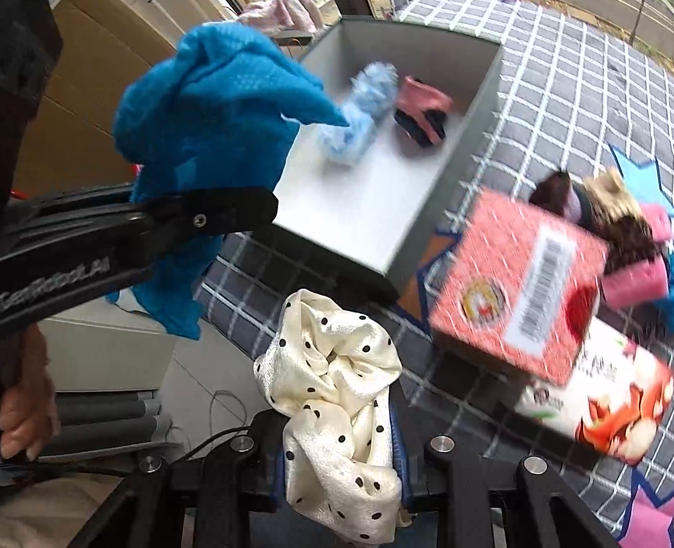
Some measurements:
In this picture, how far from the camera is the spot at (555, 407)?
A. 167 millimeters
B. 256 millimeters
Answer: A.
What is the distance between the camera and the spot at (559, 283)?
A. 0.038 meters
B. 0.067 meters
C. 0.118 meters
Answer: C.
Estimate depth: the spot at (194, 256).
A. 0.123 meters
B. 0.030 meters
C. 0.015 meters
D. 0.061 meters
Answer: A.
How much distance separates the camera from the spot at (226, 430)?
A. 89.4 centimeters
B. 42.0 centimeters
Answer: A.
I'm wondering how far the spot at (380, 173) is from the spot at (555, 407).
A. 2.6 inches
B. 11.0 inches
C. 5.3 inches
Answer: B.
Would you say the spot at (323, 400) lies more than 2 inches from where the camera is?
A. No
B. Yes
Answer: B.
